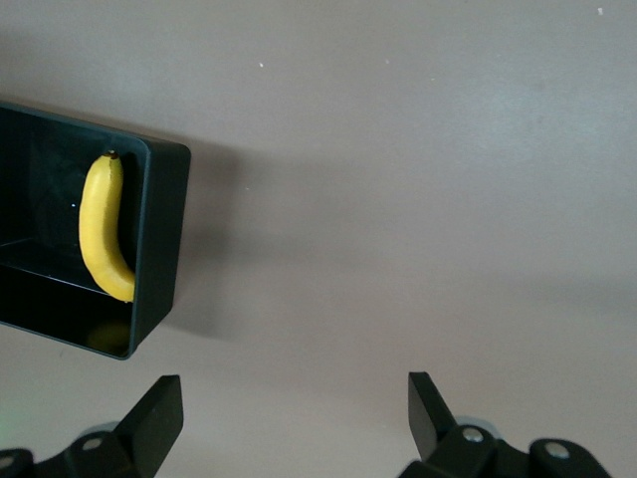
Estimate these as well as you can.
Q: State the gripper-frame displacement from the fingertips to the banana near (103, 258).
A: left 0.247 m; up 0.004 m; forward 0.299 m
